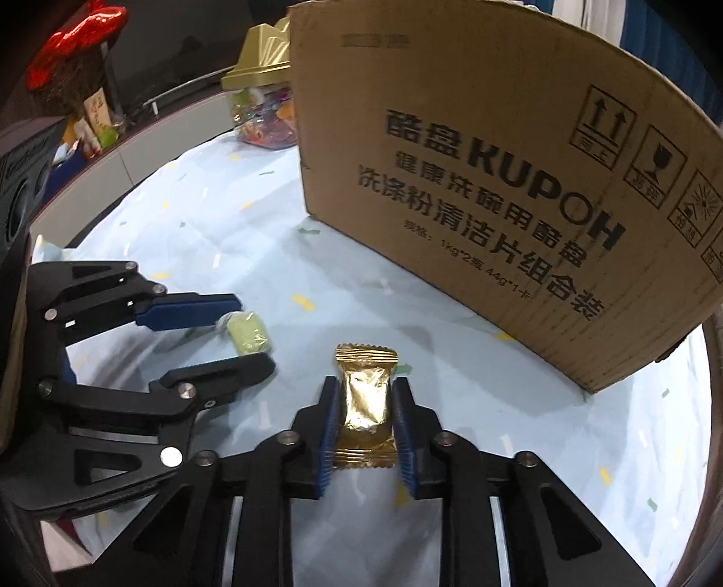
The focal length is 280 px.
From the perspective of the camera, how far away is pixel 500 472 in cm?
6.7

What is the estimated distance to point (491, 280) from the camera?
0.125m

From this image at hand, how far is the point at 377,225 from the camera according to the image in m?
0.154

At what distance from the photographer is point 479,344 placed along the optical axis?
141 mm

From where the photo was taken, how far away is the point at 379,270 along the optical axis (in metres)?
0.168

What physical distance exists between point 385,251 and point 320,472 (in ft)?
0.426

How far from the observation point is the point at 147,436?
68 mm

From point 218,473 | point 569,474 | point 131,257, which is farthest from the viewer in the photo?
point 131,257

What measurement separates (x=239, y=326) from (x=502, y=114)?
0.479ft

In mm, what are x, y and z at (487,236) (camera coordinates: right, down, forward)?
(53, -32, 110)

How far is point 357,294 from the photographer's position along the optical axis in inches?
6.21

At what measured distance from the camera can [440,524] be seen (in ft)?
0.303

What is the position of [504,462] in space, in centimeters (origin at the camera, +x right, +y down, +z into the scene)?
(4.3, 4.8, 7.0)

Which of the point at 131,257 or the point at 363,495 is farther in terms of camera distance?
the point at 131,257

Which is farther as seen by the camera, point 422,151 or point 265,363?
point 265,363

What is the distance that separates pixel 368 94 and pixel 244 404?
0.154 meters

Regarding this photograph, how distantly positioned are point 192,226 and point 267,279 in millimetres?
103

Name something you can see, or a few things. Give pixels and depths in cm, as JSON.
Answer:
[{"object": "gold foil snack packet", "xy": [366, 402], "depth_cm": 11.6}]
